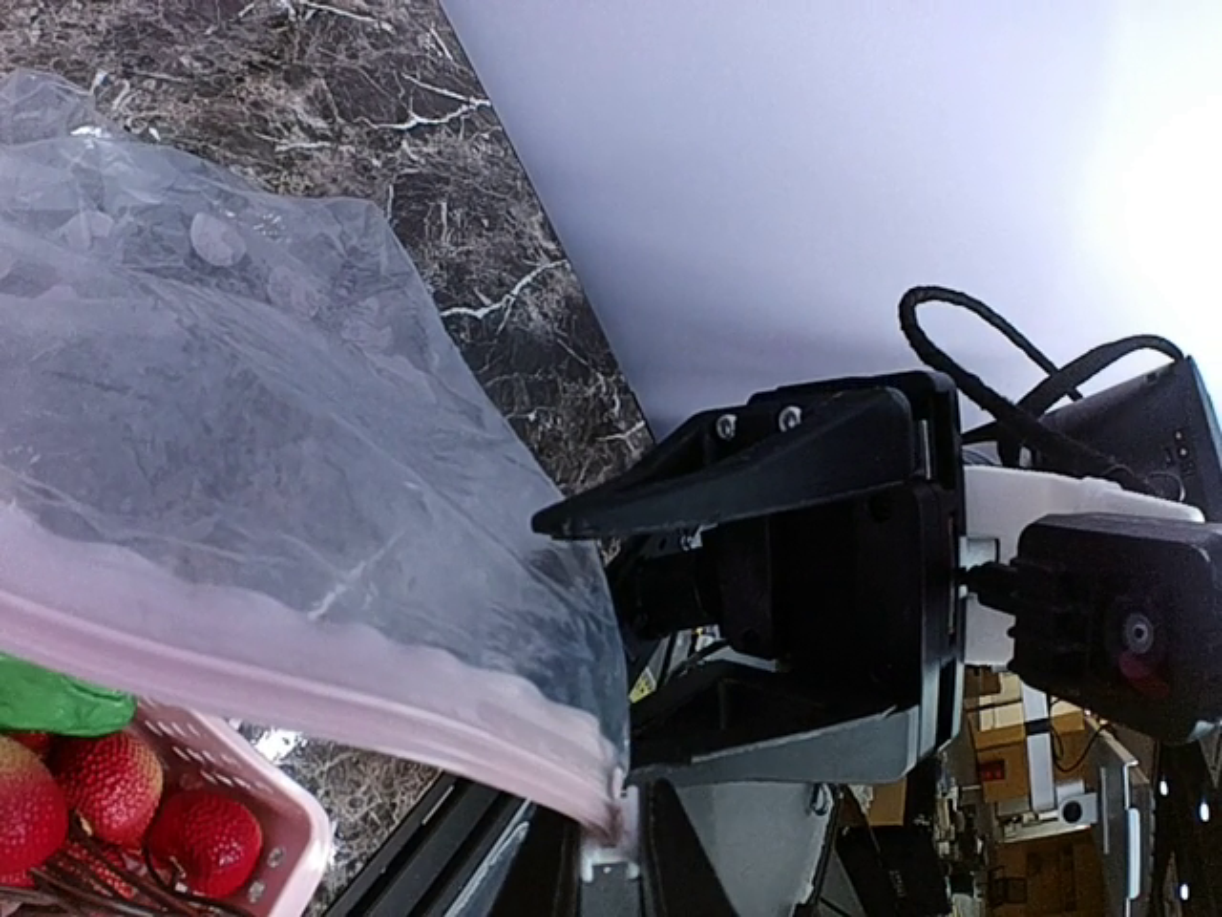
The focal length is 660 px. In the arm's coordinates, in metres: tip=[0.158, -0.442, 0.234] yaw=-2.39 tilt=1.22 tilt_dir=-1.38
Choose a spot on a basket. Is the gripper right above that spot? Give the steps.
Basket: at (201, 749)
Where the gripper would land: (212, 765)
Gap right in the image ≈ -0.002 m
Gap up in the image ≈ 0.004 m
Image right, in the arm's axes = (cos(yaw), sin(yaw)) = (cos(-2.39), sin(-2.39)) = (-0.731, -0.683)
Image up, in the arm's axes = (-sin(yaw), cos(yaw)) = (0.683, -0.731)
Move = gap right · image right + gap up · image up = -0.002 · (-0.731, -0.683) + 0.004 · (0.683, -0.731) = (0.004, -0.002) m
New position = tip + move = (0.158, -0.442) + (0.004, -0.002) = (0.162, -0.444) m
Length of the move = √(0.004² + (-0.002)²) = 0.004 m
Lined up (within 0.02 m)? 0.004 < 0.02, so yes
